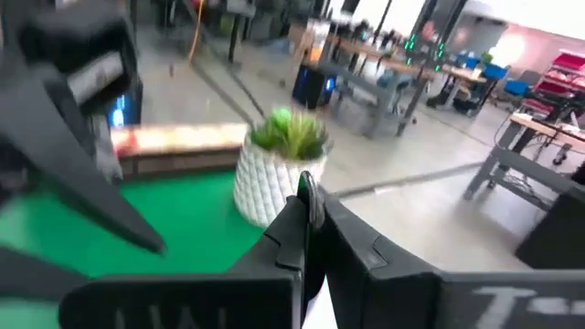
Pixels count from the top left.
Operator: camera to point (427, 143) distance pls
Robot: ~3.605 meters
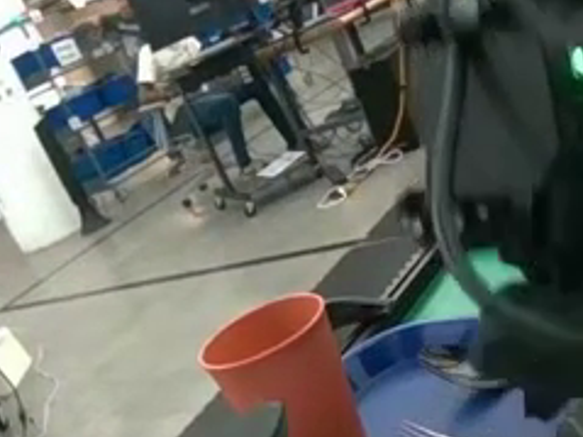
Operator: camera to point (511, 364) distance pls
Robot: ~0.293 meters
